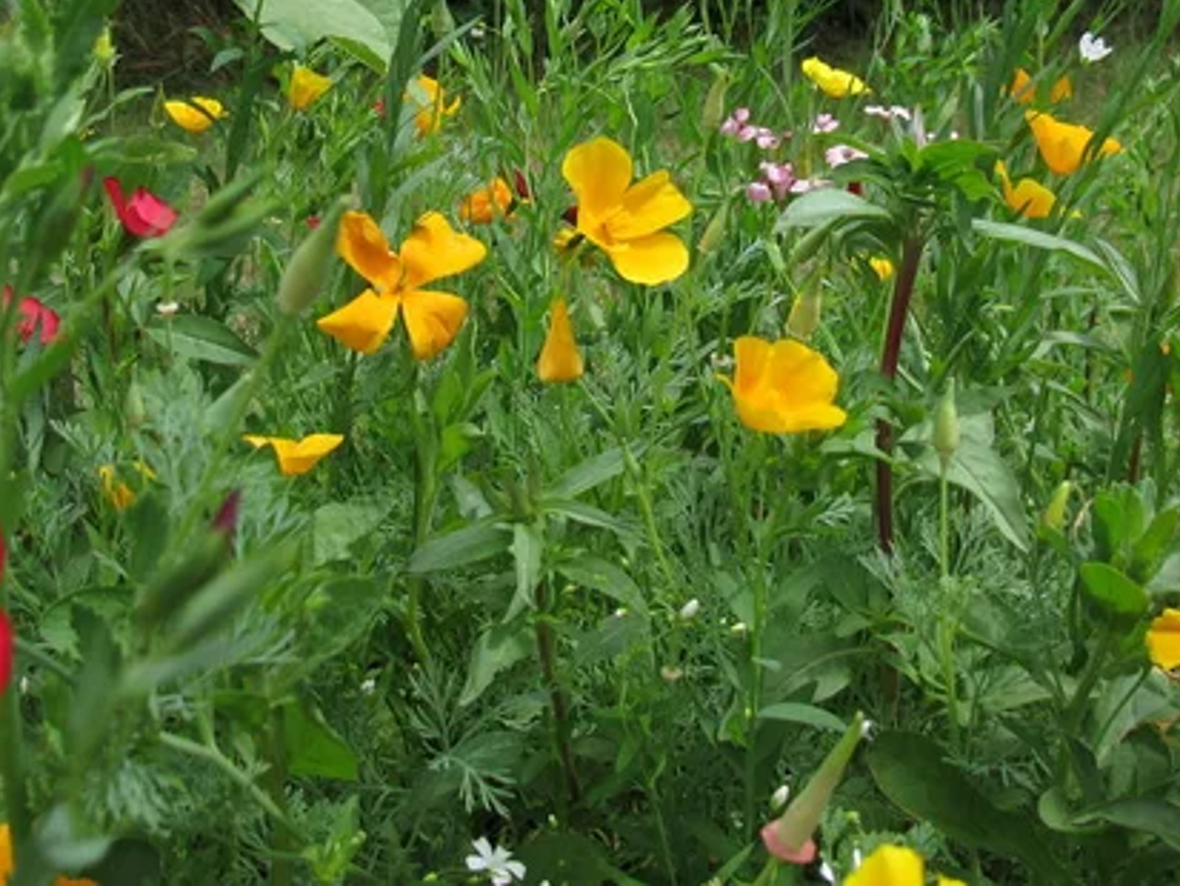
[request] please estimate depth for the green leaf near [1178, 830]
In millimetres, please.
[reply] 771
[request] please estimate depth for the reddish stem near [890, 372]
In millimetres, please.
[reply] 931
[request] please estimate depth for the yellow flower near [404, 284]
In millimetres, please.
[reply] 888
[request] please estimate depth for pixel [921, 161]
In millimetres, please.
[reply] 867
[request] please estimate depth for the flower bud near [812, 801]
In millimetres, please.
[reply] 680
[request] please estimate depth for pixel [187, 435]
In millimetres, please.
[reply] 788
